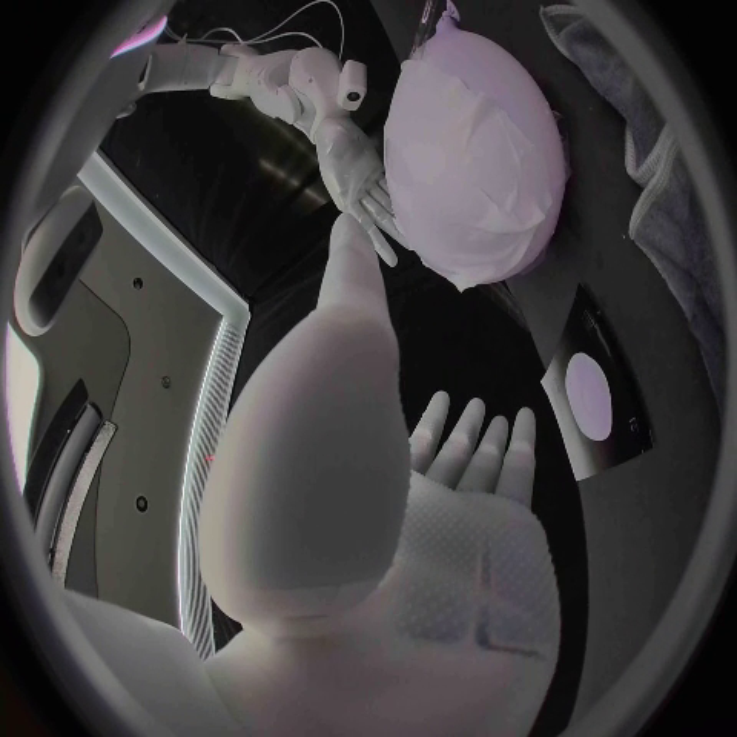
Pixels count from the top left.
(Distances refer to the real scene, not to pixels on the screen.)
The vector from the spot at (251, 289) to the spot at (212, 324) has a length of 348 millimetres.
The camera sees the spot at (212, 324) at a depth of 1133 millimetres.
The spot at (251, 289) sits 1329 millimetres from the camera.
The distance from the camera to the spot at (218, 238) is 1012 millimetres.
